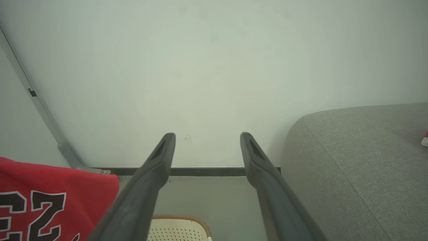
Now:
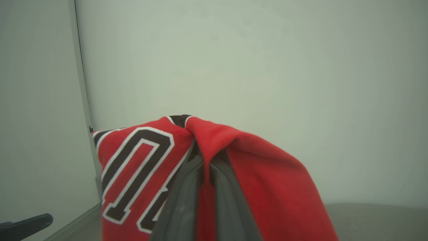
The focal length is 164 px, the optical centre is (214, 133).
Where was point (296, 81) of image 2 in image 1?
out of view
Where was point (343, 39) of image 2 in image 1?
out of view
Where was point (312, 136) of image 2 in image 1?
[281, 43]
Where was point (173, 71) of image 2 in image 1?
out of view
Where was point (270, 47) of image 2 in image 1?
out of view
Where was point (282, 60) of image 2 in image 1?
out of view
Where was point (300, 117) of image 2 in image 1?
[266, 22]
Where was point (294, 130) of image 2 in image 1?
[261, 40]
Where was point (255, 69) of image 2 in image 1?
out of view
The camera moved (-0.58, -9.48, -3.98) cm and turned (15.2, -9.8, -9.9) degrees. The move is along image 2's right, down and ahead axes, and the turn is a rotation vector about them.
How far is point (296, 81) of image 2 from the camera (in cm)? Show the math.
Same point in image 1: out of view, so can't triangulate
Estimated depth ≈ 47.7 cm
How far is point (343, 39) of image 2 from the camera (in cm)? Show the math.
Same point in image 1: out of view, so can't triangulate
Estimated depth ≈ 40.9 cm
